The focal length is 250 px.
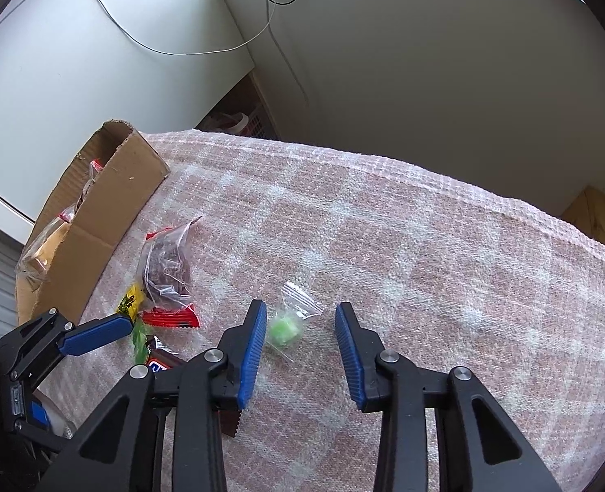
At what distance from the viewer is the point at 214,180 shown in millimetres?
195

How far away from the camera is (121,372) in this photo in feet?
0.471

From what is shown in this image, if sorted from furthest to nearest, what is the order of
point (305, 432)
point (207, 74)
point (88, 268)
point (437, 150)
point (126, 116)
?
point (437, 150), point (207, 74), point (126, 116), point (88, 268), point (305, 432)

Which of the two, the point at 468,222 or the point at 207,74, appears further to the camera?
the point at 207,74

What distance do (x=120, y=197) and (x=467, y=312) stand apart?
27.5 centimetres

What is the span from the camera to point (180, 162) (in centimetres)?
22.2

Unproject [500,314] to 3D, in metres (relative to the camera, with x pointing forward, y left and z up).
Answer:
(0.102, -0.109, -0.038)

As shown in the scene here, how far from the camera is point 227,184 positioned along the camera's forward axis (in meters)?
0.189

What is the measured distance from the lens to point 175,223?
0.617 ft

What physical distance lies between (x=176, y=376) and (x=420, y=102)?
1.926ft

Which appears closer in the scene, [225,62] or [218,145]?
[218,145]

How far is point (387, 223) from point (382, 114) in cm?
49.8

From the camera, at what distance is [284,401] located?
0.116 m

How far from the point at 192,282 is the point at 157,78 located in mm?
445

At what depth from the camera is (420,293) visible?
0.122 m

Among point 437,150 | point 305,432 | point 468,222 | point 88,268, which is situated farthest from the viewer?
point 437,150

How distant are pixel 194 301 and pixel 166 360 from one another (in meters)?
0.045

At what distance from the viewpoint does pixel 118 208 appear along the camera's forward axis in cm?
18.5

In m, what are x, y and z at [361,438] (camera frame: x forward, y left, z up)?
(0.098, -0.030, -0.098)

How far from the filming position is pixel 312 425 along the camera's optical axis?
10.7 centimetres

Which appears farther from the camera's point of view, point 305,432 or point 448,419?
point 305,432

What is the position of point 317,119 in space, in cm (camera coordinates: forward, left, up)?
(63.9, -4.3, 35.2)

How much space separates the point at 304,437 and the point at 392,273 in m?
0.102
